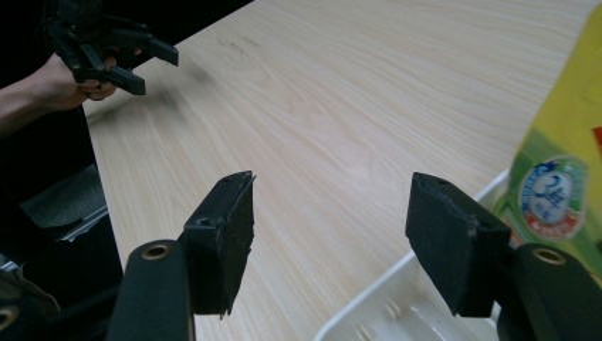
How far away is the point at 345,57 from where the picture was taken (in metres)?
0.404

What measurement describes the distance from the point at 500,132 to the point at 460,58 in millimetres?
117

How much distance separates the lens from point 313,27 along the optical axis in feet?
1.552

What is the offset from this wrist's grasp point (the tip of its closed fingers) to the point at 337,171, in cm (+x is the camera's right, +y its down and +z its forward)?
(2.7, -0.8, 18.5)

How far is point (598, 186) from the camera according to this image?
13.2 centimetres

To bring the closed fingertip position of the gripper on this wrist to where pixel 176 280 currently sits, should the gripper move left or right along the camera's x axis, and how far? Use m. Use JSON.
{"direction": "left", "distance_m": 0.032}

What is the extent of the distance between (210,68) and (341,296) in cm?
39.6

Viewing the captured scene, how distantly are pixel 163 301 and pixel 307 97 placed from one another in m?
0.344

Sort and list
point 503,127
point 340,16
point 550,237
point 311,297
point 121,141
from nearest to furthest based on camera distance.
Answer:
point 550,237
point 311,297
point 503,127
point 121,141
point 340,16

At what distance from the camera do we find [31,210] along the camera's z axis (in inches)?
52.91

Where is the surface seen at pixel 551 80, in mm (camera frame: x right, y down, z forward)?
(244, -88, 296)

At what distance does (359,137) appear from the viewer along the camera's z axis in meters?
0.315

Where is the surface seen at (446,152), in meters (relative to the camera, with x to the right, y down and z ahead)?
(0.132, -0.017, 0.277)

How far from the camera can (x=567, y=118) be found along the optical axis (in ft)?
0.461

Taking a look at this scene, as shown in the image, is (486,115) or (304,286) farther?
(486,115)

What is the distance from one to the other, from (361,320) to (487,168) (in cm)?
16.6

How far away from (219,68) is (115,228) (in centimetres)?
27.3

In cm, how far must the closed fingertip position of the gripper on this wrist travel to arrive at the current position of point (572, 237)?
12.6

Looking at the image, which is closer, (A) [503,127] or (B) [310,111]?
(A) [503,127]

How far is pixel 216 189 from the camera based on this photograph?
0.285ft

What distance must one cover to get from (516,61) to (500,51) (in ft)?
0.075

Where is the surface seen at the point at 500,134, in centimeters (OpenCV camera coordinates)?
(17.9, -3.3, 27.3)

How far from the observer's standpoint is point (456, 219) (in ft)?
0.241

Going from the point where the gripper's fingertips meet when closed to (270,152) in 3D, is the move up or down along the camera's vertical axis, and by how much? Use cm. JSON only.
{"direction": "up", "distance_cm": 2.9}

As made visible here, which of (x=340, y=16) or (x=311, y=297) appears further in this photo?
(x=340, y=16)

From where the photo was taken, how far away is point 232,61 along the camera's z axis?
1.566 feet

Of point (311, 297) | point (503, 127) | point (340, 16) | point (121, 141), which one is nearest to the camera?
point (311, 297)
